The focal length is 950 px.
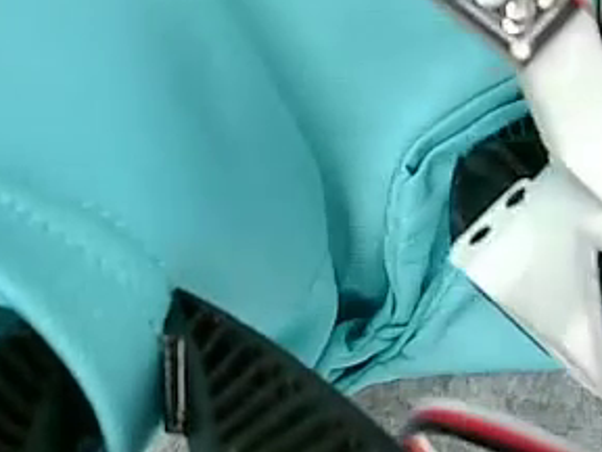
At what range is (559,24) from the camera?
0.119 metres

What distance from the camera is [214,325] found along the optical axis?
123mm

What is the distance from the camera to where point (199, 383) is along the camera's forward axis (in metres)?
0.113

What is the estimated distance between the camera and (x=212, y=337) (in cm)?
12.0

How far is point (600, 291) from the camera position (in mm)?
132

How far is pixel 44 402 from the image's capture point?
0.105m

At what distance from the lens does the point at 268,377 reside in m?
0.111
